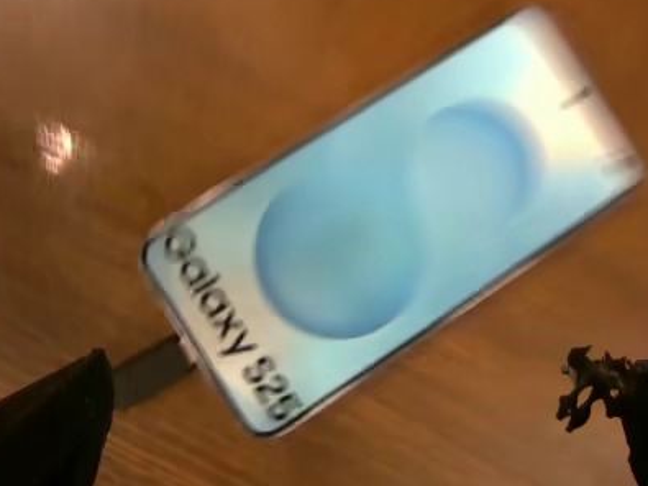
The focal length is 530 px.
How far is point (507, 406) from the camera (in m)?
0.170
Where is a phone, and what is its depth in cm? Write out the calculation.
Position in the image: (391, 217)
Opposite edges: (185, 351), (595, 92)
Size in pixels = √((595 - 185)² + (351 - 92)²) = 485 px
Actual size ≈ 15.5 cm
Distance = focal length × actual size / size in pixels = 530 × 15.5 / 485 = 16.9 cm
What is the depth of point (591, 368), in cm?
17.4
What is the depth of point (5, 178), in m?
0.157
